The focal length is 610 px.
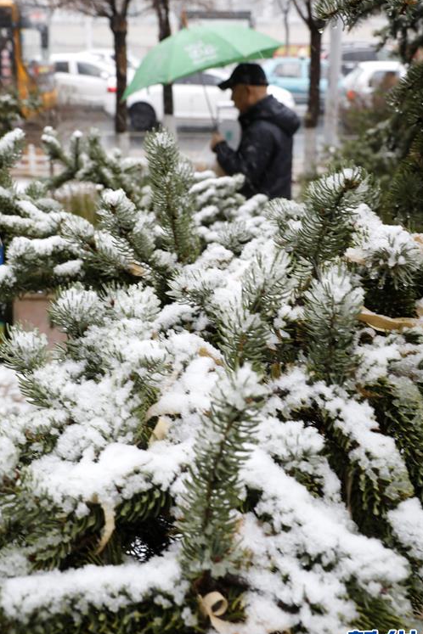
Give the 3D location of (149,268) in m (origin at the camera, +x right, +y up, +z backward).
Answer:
(-0.12, 0.10, -1.25)

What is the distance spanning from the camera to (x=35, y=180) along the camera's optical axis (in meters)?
2.06

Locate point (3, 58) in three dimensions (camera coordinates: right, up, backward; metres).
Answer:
(-4.44, 5.52, -13.23)

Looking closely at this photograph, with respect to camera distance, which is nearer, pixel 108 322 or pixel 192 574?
pixel 192 574

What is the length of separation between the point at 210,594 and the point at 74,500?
8.1 inches

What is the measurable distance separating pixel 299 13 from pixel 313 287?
7.71 metres

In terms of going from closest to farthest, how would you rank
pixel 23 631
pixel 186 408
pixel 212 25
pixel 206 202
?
pixel 23 631 → pixel 186 408 → pixel 206 202 → pixel 212 25

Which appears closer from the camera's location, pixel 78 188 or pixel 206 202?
pixel 206 202

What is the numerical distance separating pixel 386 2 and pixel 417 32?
3.85ft

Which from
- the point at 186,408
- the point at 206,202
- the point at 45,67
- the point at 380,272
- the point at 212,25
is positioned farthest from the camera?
the point at 45,67

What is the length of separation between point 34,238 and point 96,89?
16.1 meters

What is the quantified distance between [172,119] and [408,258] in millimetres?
8104

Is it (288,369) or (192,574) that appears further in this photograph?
(288,369)

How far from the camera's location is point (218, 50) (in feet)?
15.7

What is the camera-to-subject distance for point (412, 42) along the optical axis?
256 centimetres

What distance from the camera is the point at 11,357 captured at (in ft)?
3.43

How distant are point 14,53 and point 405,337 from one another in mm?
14212

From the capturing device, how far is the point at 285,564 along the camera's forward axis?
0.75 meters

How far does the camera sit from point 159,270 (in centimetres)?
124

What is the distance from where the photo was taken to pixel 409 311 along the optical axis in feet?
3.63

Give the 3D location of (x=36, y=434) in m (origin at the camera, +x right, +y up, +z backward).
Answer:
(-0.26, -0.17, -0.90)

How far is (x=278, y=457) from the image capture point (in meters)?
0.87

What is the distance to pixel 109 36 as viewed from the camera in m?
33.1
